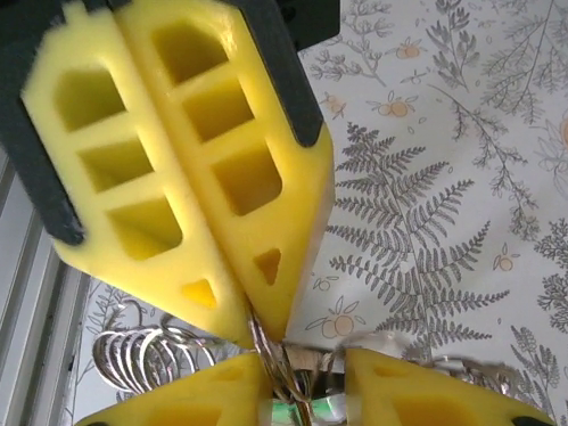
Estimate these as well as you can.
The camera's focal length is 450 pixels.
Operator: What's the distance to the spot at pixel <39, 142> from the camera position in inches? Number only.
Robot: 3.0
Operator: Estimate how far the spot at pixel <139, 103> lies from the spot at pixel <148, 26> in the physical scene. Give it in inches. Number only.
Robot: 0.5
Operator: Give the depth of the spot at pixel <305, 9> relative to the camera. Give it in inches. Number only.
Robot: 4.7
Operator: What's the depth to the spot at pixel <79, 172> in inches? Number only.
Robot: 3.0
